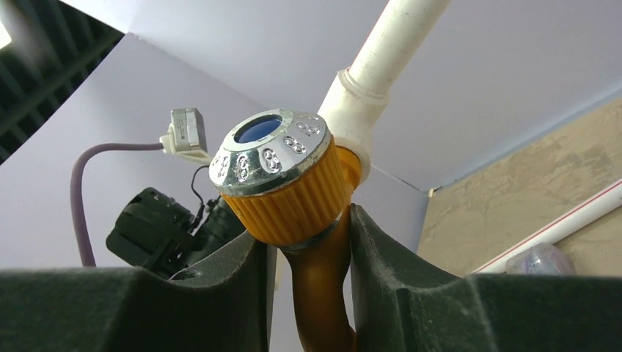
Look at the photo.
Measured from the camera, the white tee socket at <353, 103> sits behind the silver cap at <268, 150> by 8 cm.
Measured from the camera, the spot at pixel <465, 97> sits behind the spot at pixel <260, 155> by 52 cm.
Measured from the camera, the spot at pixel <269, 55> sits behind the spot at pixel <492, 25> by 21 cm.
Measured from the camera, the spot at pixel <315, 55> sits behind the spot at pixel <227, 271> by 59 cm.
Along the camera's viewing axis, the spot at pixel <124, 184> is 68 cm out.
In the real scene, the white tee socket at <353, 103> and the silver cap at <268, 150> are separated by 9 cm, point to point.
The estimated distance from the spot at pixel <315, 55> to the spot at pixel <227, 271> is 65 cm.
